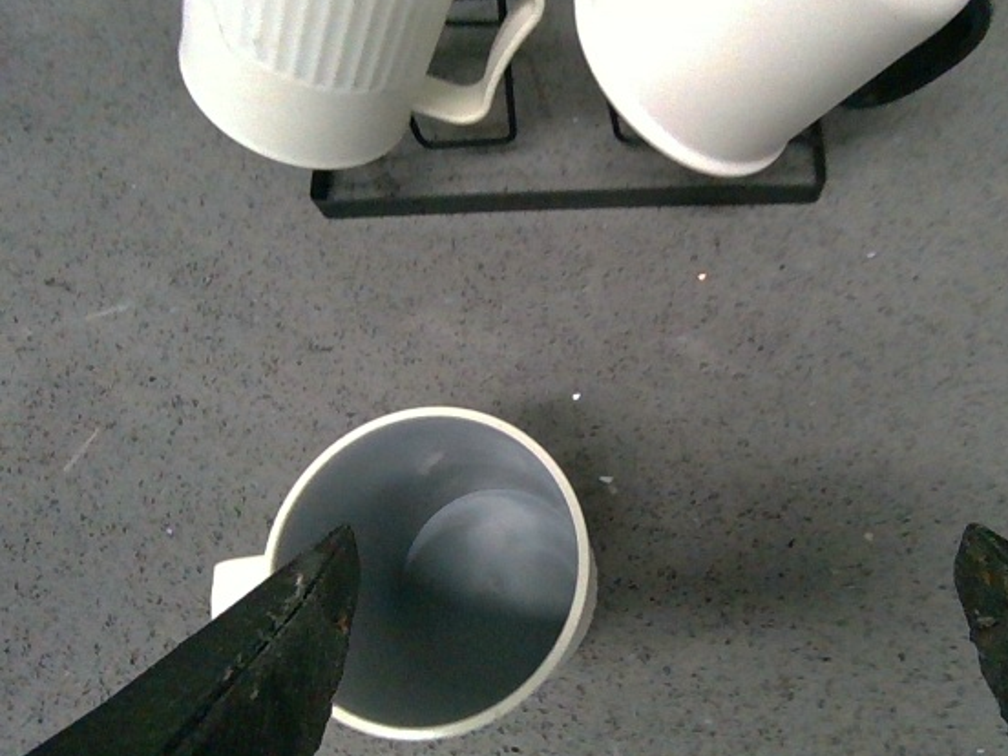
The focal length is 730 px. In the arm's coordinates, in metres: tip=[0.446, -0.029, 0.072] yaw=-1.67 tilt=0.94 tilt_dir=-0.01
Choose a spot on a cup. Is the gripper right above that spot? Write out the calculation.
Cup: at (311, 30)
Going straight down, the gripper lands at: (656, 639)
Error right in the picture ~ -0.095 m
Error up in the picture ~ 0.155 m
Picture right, in the arm's axes = (cos(yaw), sin(yaw)) = (cos(-1.67), sin(-1.67)) = (-0.099, -0.995)
Picture up, in the arm's axes = (-sin(yaw), cos(yaw)) = (0.995, -0.099)
Move = error right * picture right + error up * picture up = -0.095 * (-0.099, -0.995) + 0.155 * (0.995, -0.099) = (0.164, 0.079) m
New position = tip + move = (0.446, -0.029) + (0.164, 0.079) = (0.610, 0.050) m
Distance to move = sqrt(0.164**2 + 0.079**2) = 0.182 m
Lined up (within 0.02 m)? 0.182 >= 0.02, so no
